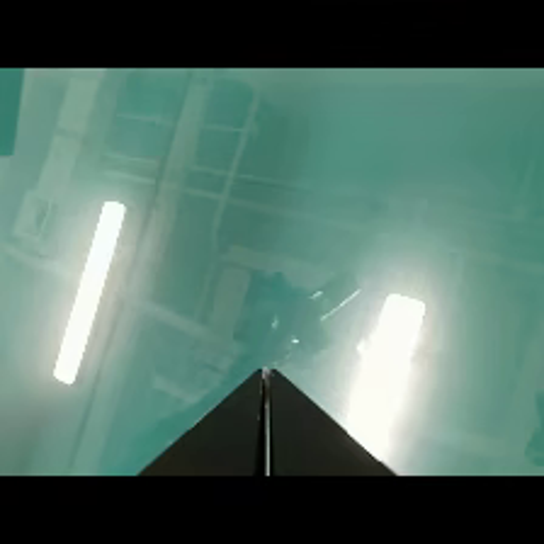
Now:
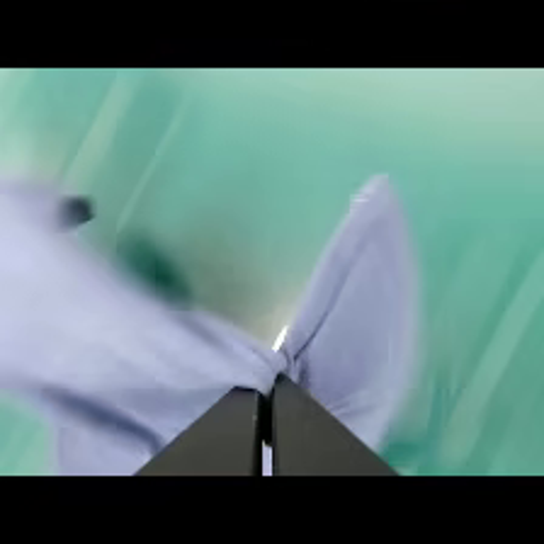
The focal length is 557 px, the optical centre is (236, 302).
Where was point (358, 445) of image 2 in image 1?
on the gripper
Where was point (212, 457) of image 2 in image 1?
on the gripper
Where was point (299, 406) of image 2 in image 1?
on the gripper
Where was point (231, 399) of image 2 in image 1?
on the gripper
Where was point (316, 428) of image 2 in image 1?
on the gripper
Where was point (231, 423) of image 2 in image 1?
on the gripper
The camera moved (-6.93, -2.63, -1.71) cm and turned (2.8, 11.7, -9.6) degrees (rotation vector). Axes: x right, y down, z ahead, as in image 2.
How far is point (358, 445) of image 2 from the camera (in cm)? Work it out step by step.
Same point in image 1: it moves with the camera, so can't triangulate
Depth ≈ 11.7 cm
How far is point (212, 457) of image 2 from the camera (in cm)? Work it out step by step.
Same point in image 1: it moves with the camera, so can't triangulate
Depth ≈ 11.1 cm
